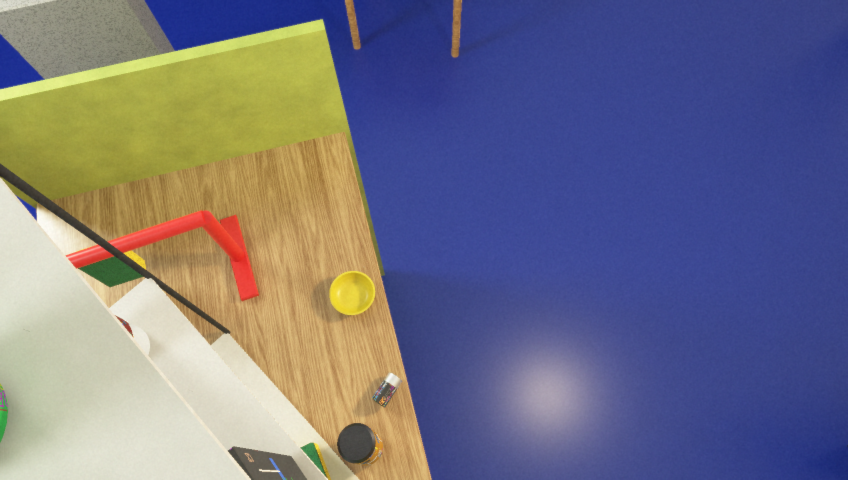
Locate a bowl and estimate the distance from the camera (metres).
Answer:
(352, 293), 1.039 metres

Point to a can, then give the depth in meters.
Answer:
(359, 444), 0.824 meters

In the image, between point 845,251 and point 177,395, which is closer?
point 177,395

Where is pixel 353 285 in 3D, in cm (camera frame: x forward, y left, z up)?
(104.5, 12.2, -7.9)

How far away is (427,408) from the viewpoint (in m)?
1.827

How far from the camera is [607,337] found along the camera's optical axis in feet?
6.227

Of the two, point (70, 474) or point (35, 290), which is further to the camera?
point (35, 290)

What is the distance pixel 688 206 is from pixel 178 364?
5.986 ft

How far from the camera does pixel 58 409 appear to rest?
1.281ft

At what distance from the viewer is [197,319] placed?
40.59 inches

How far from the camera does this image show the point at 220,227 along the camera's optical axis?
94.1cm

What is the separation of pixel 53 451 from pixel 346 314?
2.088 ft

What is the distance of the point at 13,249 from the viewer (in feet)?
1.418

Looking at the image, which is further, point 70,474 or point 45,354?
point 45,354

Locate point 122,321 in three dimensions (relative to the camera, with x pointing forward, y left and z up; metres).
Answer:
(0.658, 0.328, -0.089)

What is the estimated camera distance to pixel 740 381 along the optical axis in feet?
6.041

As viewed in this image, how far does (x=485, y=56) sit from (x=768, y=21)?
3.653 ft

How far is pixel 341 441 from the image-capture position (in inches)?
32.52

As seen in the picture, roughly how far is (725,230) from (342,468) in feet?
5.328
